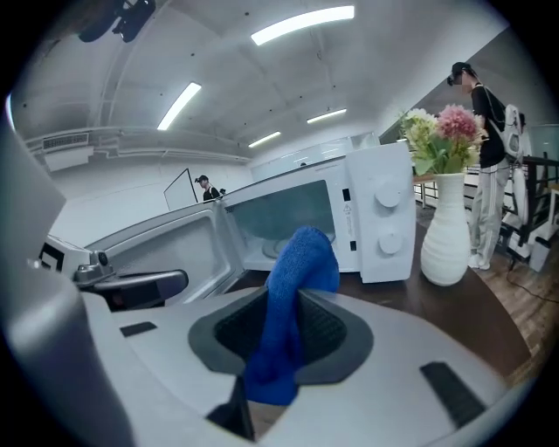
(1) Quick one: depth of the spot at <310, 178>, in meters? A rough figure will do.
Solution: Approx. 0.24 m
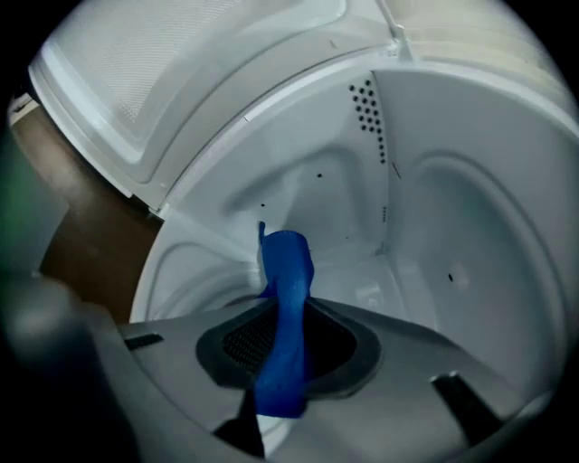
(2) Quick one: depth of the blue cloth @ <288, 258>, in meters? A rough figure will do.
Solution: Approx. 0.11 m
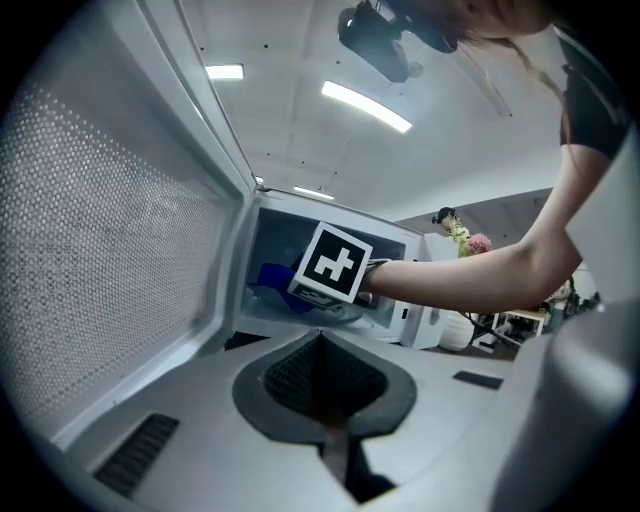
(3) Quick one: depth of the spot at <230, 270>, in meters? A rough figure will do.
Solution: Approx. 0.18 m
